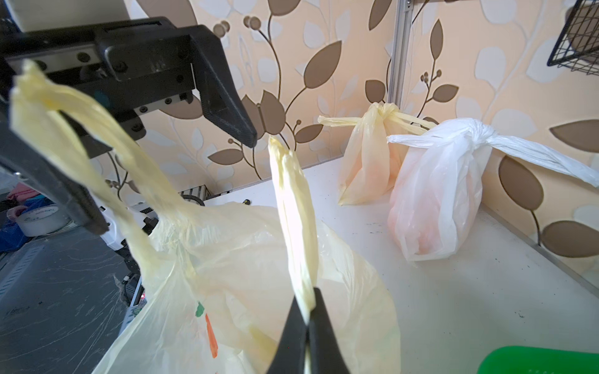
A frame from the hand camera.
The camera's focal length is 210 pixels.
Estimate the distance from the camera to the knot at 383,110. [centimetres] A rough figure will do.
Answer:
48 cm
Answer this for the image: the surface at 540,229 closer to the camera than the surface at 347,65? (yes/no)
Answer:
yes
Estimate depth: the surface at 477,285. [centimetres] A rough figure will do.
Answer:
39 cm
Find the distance between the surface at 231,93 and the camera. [centimetres] A rough figure will do.
Answer:
17 cm
How far into the scene is the surface at 452,37, counting from the camera, in centimetres? A rough figure will do.
Answer:
51 cm
I'm wondering how far the surface at 347,65 is from the knot at 383,110. [centimetres] A rough figure will do.
Answer:
27 cm
